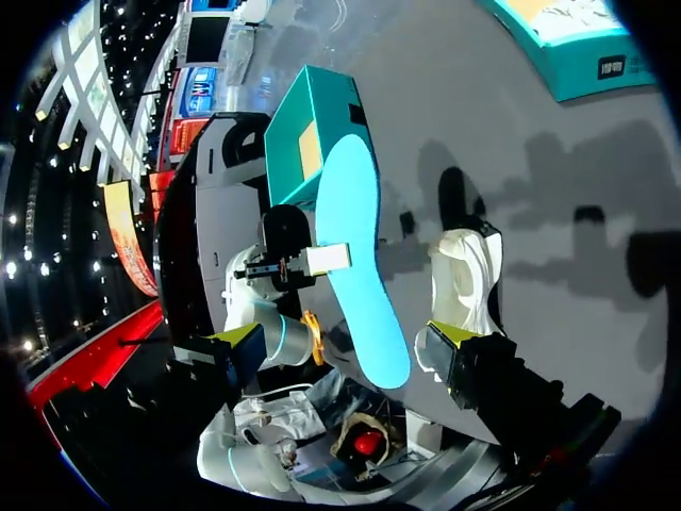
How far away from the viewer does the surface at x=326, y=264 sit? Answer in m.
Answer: 0.203 meters
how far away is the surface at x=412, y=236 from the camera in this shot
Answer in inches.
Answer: 17.1 inches
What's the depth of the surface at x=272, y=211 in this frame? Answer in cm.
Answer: 28.0 centimeters
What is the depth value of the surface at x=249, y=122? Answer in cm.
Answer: 251.4 centimeters
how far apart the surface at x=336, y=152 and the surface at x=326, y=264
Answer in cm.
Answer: 12.0 centimeters
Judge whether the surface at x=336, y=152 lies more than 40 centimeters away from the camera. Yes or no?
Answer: no
